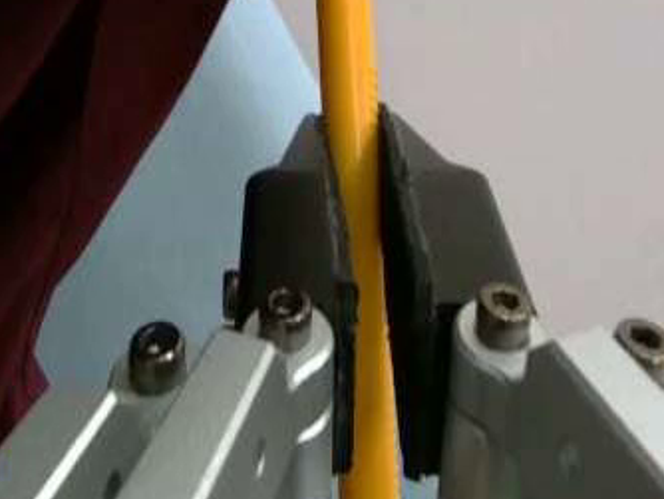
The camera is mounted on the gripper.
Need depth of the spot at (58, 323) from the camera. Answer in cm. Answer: ~47.3 cm
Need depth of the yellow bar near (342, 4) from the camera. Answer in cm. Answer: ~12.3 cm
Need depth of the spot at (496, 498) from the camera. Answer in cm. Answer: ~9.1 cm
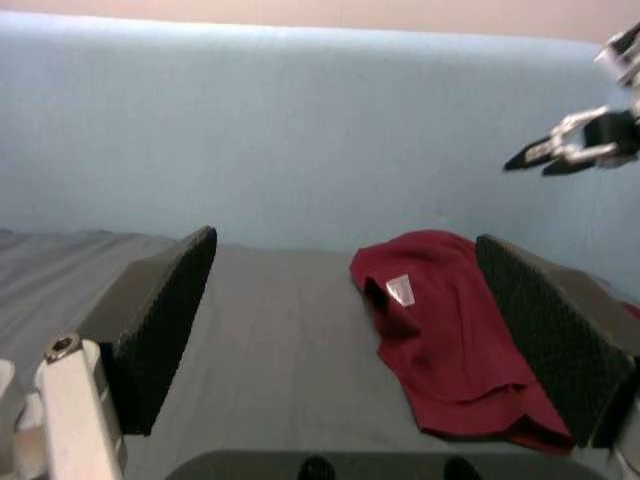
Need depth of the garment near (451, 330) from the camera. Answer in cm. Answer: ~41.4 cm
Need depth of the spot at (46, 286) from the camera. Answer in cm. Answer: ~47.2 cm
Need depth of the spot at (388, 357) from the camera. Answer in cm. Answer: ~40.4 cm
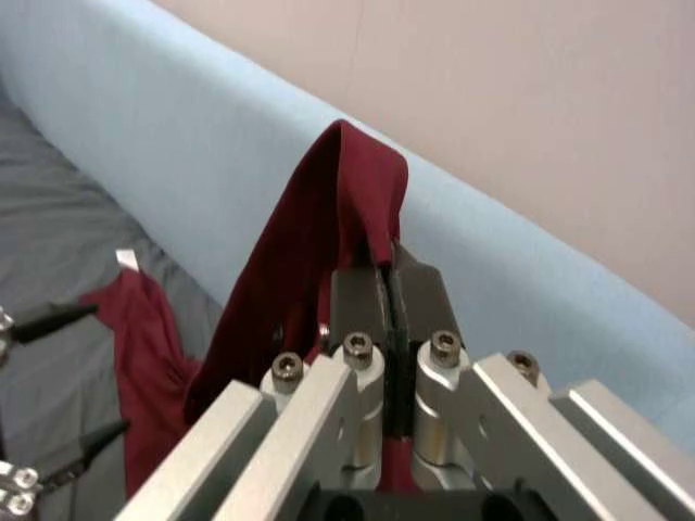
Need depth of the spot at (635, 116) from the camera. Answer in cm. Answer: ~46.3 cm
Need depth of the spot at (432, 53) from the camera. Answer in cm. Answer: ~58.0 cm
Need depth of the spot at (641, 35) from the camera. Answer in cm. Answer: ~44.1 cm
